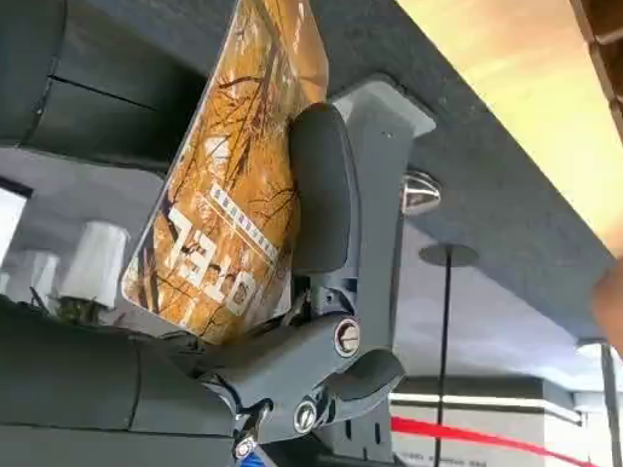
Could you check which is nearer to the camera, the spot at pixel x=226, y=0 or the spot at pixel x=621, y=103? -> The spot at pixel x=621, y=103
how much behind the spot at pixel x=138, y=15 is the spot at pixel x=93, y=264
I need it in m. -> 1.36 m
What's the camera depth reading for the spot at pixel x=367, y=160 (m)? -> 1.46 m
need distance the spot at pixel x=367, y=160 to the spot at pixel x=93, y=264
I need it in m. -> 1.82 m
